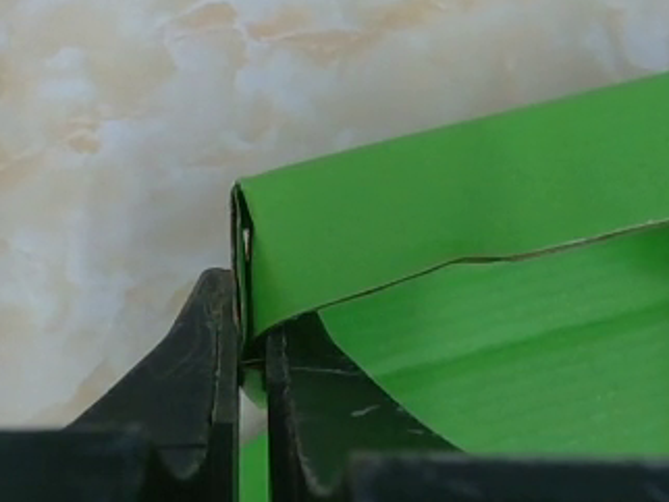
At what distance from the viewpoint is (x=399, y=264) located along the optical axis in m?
0.109

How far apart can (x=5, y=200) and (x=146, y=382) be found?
11.3 centimetres

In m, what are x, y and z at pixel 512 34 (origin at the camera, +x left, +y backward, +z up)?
(-0.045, -0.209, 0.056)

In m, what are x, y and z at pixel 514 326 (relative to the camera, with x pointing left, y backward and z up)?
(-0.040, -0.190, -0.017)

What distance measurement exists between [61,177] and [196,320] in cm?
9.1

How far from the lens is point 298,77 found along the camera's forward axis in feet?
0.657

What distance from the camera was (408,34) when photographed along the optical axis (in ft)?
0.673

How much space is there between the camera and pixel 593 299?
19.4 centimetres

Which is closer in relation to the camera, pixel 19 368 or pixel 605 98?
pixel 605 98

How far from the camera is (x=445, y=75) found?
8.07 inches

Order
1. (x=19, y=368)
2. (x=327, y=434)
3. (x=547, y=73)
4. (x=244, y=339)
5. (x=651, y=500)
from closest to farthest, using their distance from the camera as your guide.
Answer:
(x=651, y=500), (x=327, y=434), (x=244, y=339), (x=19, y=368), (x=547, y=73)

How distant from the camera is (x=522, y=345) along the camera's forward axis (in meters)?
0.191

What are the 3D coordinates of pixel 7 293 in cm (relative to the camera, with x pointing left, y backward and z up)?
(7.7, -18.5, -1.0)

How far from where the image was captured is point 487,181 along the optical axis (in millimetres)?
113

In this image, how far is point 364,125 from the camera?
7.91 inches

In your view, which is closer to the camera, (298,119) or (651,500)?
(651,500)

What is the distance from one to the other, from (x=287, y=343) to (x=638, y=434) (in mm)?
117

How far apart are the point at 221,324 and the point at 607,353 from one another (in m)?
0.111

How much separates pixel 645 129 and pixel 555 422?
9.3 cm

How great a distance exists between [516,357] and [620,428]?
2.8 centimetres

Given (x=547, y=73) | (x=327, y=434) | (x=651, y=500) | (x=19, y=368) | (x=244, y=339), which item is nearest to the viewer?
(x=651, y=500)

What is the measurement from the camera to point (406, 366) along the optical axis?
18.5cm

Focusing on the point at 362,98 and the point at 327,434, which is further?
the point at 362,98
